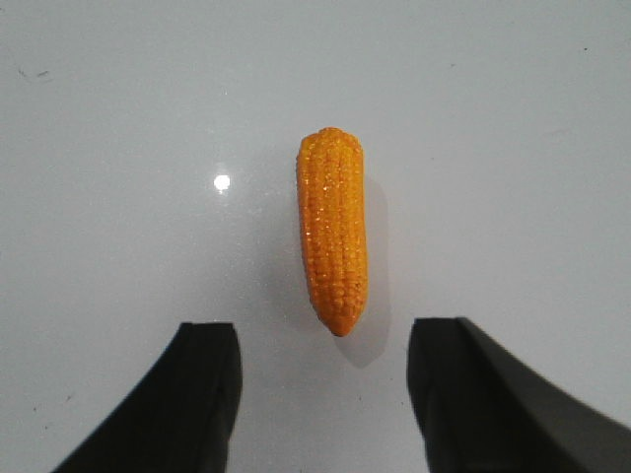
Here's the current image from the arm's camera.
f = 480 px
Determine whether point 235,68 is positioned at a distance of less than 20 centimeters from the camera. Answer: no
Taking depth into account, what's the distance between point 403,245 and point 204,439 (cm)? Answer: 26.4 centimeters
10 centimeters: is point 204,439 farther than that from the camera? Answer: no
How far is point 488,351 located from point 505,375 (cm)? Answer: 0.8 centimeters
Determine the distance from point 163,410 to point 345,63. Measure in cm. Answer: 35.7 centimeters
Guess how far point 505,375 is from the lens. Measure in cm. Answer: 8.5 centimeters
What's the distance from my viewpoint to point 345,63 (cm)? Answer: 39.5 centimeters
